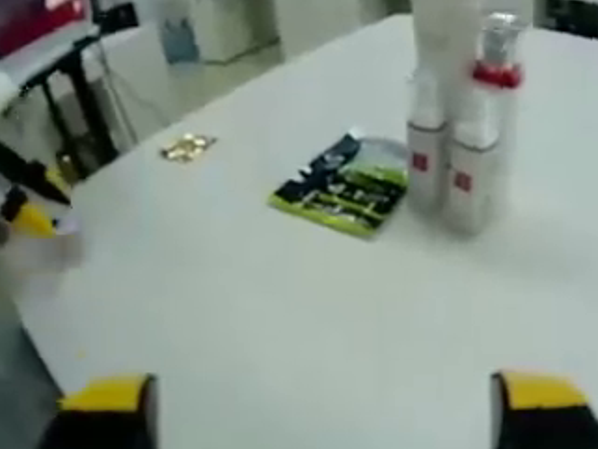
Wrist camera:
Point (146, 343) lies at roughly 27 cm from the camera.
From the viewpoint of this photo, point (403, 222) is 32 cm away.
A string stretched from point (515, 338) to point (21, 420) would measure 36 cm.
